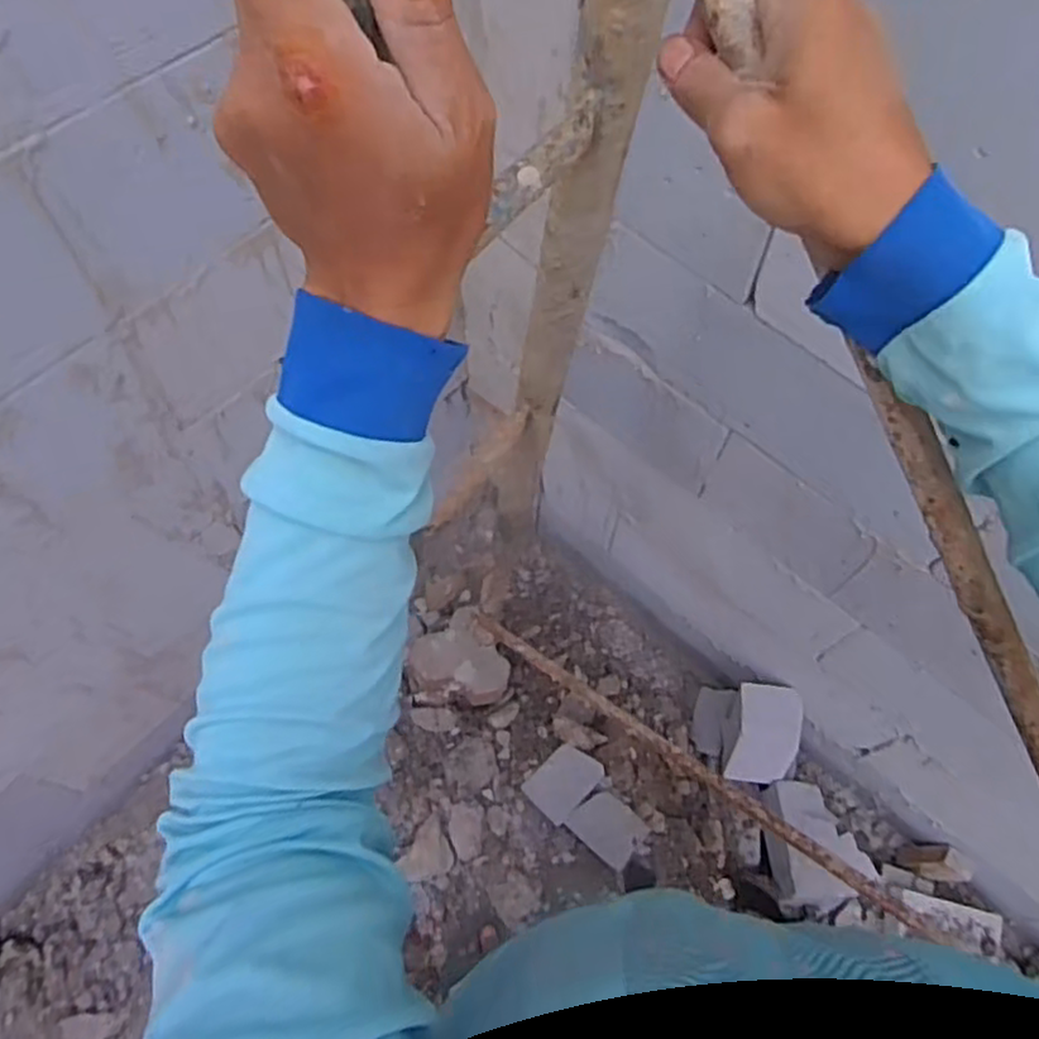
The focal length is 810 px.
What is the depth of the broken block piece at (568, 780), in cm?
153.9
